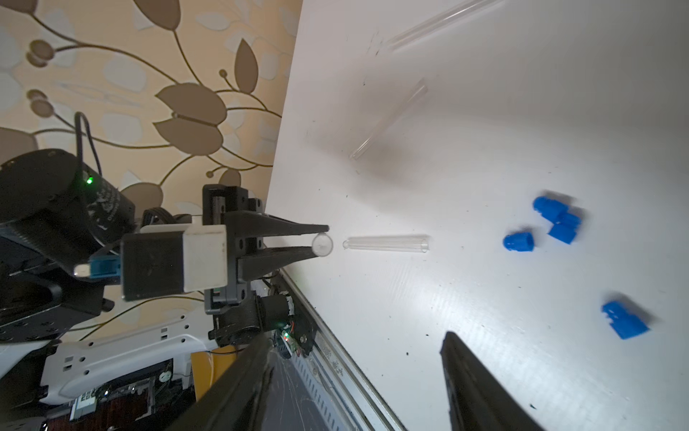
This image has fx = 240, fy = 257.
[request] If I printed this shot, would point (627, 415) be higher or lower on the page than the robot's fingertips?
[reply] In the shot, point (627, 415) appears lower than the robot's fingertips.
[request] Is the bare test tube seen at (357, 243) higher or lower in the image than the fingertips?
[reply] The bare test tube seen at (357, 243) is higher in the image.
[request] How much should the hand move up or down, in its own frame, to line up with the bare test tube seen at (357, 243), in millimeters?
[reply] In the gripper's frame, the vertical correction needed to align with the bare test tube seen at (357, 243) is 119 mm down.
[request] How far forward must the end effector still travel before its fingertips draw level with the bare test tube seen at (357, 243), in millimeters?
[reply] The approach depth from the fingertips to the bare test tube seen at (357, 243) is about 249 mm.
